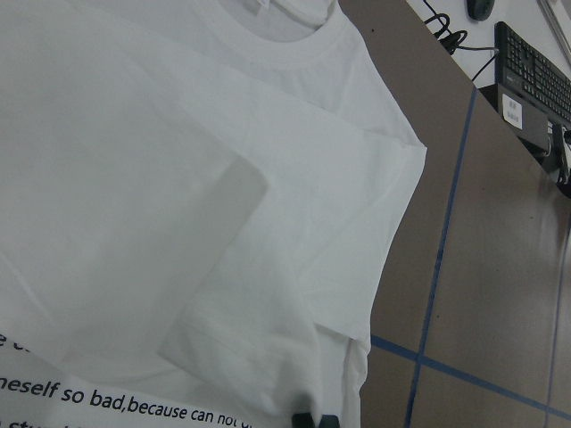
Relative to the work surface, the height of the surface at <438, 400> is 0.0 inches.
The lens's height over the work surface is 11.2 inches.
